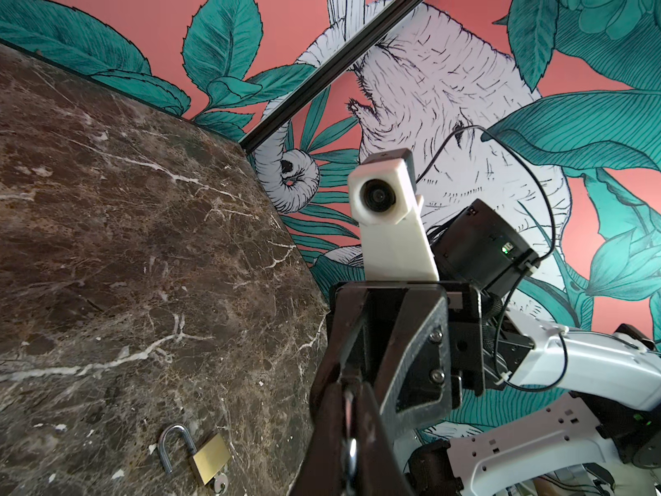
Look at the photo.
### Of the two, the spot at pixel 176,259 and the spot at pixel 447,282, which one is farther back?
the spot at pixel 176,259

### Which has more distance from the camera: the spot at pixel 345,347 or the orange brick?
no orange brick visible

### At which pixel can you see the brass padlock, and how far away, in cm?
211,457, 28.7 centimeters

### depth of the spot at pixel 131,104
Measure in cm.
approx. 46.8 centimeters

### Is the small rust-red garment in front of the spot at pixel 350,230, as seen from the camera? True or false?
not in this picture

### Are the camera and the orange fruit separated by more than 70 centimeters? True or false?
not found

